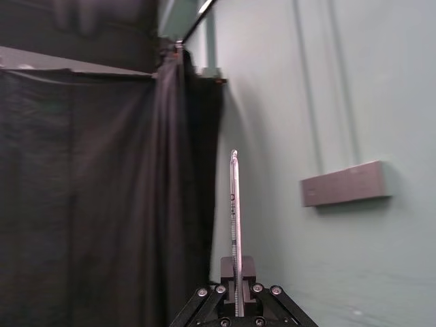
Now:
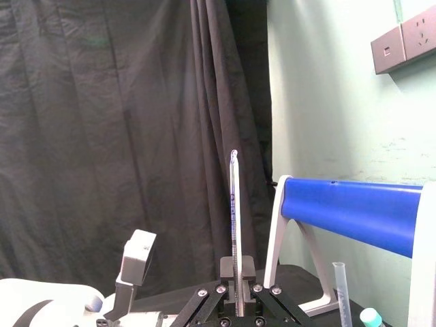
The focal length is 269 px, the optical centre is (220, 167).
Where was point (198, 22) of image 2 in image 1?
[160, 128]
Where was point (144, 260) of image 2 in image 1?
out of view
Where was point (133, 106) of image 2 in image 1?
[81, 192]
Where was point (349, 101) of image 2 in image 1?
[282, 220]
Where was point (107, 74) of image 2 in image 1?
[60, 157]
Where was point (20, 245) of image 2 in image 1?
out of view
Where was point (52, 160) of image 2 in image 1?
out of view
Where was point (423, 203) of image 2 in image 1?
out of view
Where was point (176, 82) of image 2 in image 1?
[129, 174]
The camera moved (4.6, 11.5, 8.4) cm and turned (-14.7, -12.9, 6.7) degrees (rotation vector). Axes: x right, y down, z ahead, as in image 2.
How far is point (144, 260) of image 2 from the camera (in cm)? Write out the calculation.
In image 1: out of view, so can't triangulate
Estimated depth ≈ 25.6 cm
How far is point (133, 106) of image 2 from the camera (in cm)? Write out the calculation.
In image 1: (81, 192)
Lens distortion: small
Corrected for the turn = (81, 192) rotated by (14.7, 12.9, -6.7) degrees = (150, 135)
Shift in y = 135 - 106 = 29 px
Pixels from centre = 135 - 167 = -32 px
Depth = (focal length · move down - pixels from centre · move ahead) / shift = (269 · 11.5 - (-32) · 8.4) / 29 = (3093.5 - (-268.8)) / 29 = 3362.3 / 29 = 115.9 cm
